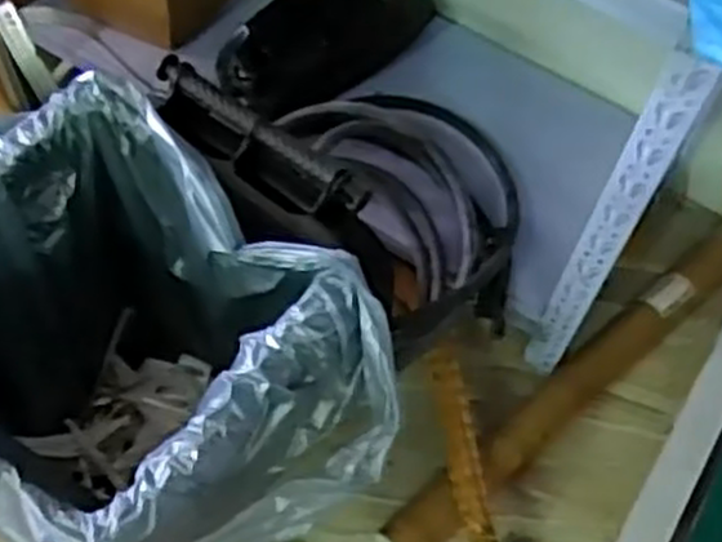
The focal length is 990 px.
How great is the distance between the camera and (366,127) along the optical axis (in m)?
1.38

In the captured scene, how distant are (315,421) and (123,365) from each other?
0.49 m

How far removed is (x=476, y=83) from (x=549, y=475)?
0.61m

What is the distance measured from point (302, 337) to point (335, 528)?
0.51m

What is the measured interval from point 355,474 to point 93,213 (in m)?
0.43

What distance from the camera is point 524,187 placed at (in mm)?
1512

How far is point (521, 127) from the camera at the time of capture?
1537mm

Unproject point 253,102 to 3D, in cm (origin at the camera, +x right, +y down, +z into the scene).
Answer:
(-15.7, -24.6, 144.0)

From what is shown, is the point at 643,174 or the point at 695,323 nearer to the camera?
the point at 643,174

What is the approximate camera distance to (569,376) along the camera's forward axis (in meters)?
1.42

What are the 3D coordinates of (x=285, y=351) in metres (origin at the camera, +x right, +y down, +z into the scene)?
(-0.068, 0.072, 0.887)

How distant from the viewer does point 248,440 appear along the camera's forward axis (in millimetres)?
866

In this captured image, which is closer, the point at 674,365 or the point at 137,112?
the point at 137,112

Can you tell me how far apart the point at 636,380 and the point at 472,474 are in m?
0.31

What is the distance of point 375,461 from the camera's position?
89.0cm

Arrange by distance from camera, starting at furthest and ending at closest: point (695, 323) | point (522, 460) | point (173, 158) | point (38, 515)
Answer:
1. point (695, 323)
2. point (522, 460)
3. point (173, 158)
4. point (38, 515)

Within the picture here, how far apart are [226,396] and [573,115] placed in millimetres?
868

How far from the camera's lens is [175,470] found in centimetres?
82.7

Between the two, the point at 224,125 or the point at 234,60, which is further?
the point at 234,60

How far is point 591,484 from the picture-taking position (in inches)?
55.04

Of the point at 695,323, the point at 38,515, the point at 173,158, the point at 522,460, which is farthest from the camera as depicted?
the point at 695,323

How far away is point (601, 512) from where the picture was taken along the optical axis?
4.505ft

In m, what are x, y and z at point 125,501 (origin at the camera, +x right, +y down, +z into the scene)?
(-0.193, 0.189, 0.810)
